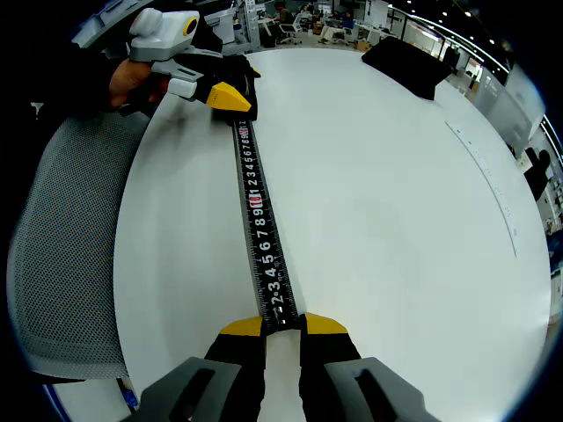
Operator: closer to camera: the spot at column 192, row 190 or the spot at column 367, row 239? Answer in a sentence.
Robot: From the camera's viewpoint, the closer of the spot at column 192, row 190 and the spot at column 367, row 239 is the spot at column 367, row 239.
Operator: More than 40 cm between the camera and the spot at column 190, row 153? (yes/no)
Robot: No.
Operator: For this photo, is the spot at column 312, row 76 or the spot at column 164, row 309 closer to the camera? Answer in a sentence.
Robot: In the depth comparison of the spot at column 312, row 76 and the spot at column 164, row 309, the closer one is the spot at column 164, row 309.
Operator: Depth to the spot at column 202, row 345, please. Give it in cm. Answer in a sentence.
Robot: The spot at column 202, row 345 has a depth from the camera of 11.3 cm.
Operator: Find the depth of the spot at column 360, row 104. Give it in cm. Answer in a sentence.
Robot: Along the camera's viewing axis, the spot at column 360, row 104 is 22.0 cm out.
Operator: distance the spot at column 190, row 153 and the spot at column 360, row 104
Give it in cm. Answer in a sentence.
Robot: Measured in 3D, the distance from the spot at column 190, row 153 to the spot at column 360, row 104 is 24.4 cm.
